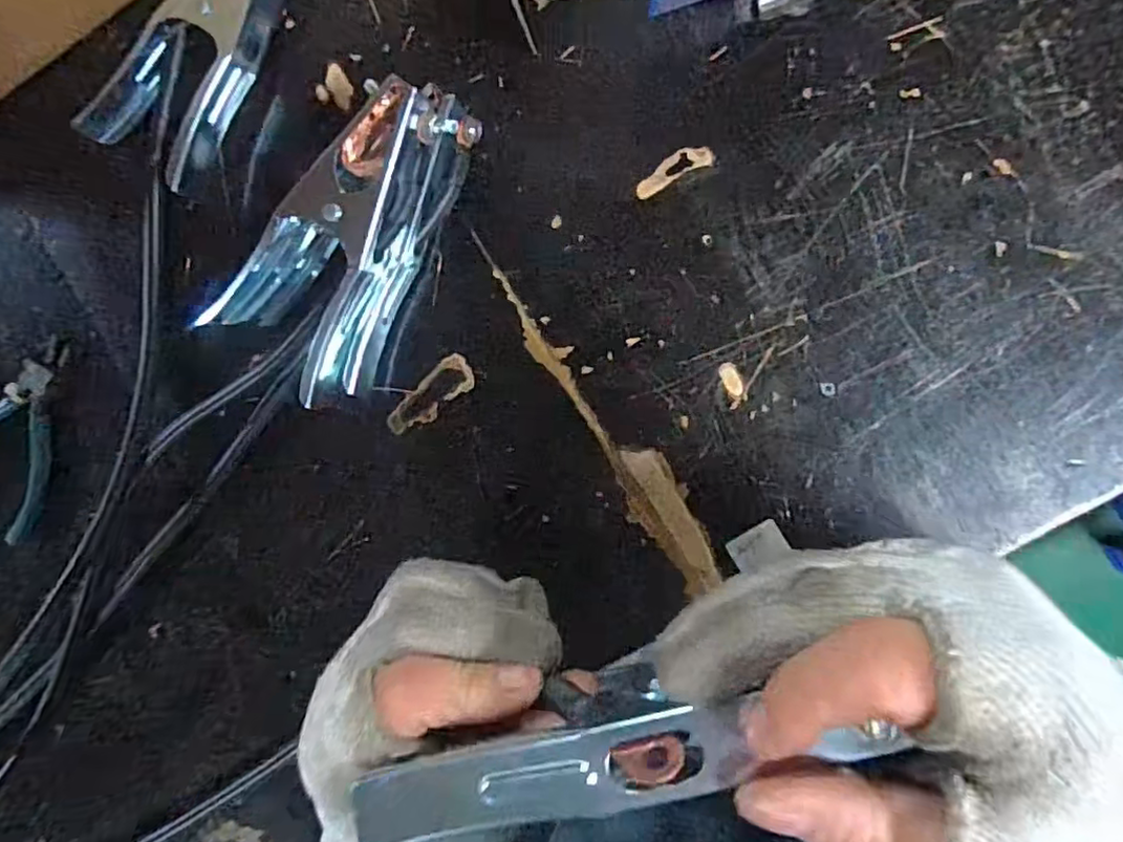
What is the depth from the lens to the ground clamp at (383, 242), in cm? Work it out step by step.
Edge pixels: (481, 133), (301, 380)
Actual size across the view ≈ 16.4 cm
Size in pixels = √((481 − 301)² + (380 − 133)²) = 306 px
Focal length ≈ 650 px
Distance from the camera = focal length × actual size / size in pixels = 650 × 16.4 / 306 = 34.8 cm
